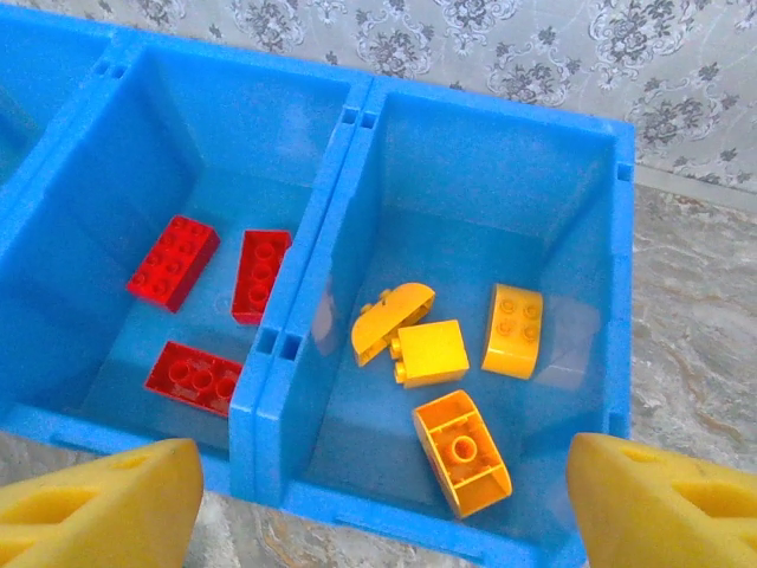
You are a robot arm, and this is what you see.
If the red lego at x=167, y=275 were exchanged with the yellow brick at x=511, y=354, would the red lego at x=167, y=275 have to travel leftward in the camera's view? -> No.
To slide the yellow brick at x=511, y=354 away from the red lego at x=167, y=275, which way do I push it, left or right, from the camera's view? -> Right.
